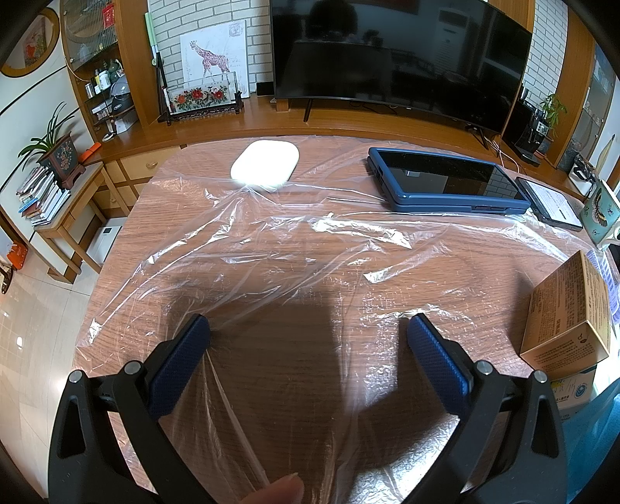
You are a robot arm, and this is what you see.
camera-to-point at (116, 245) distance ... 14.0 cm
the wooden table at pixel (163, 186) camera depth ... 17.4 cm
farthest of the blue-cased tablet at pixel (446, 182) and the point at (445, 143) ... The point at (445, 143)
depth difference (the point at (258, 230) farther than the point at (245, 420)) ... 6.0 cm
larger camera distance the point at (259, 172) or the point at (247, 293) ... The point at (259, 172)
